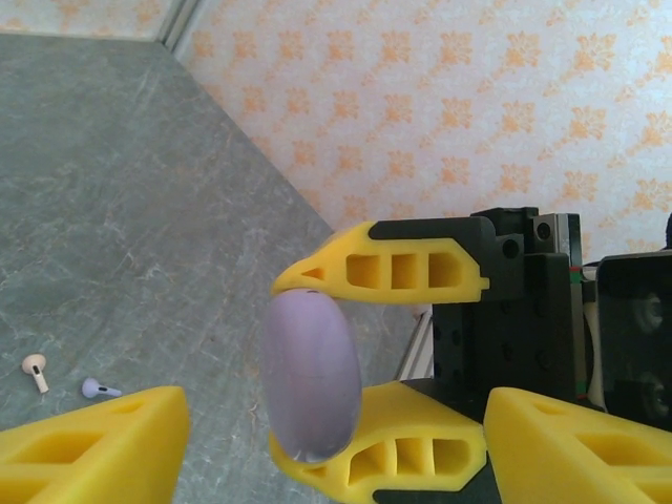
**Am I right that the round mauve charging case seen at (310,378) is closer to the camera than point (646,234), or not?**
yes

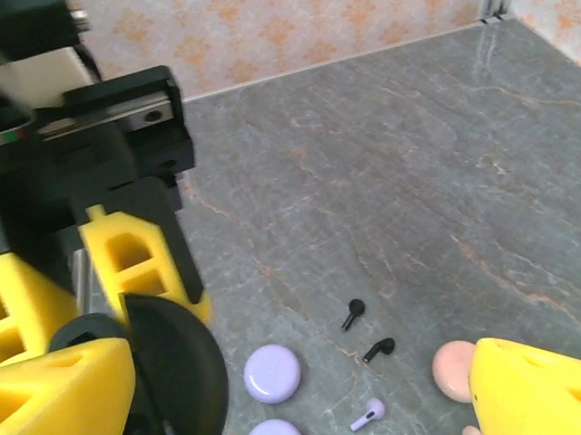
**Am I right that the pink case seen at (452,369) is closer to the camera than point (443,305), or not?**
yes

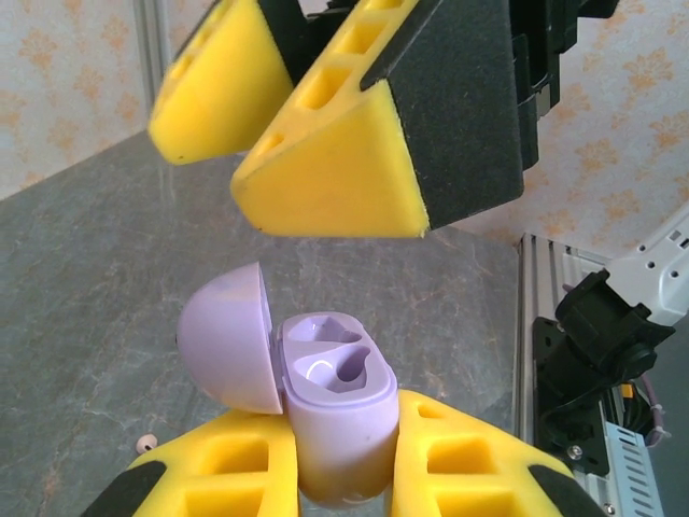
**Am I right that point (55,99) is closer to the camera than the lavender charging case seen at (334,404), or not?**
no

